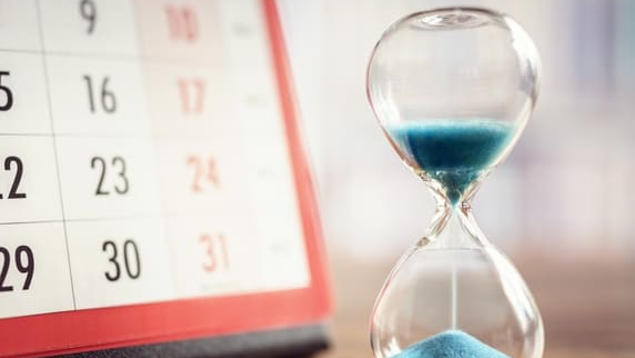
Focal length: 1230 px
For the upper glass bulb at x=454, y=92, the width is 38 mm.
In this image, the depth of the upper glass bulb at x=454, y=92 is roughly 279 mm.
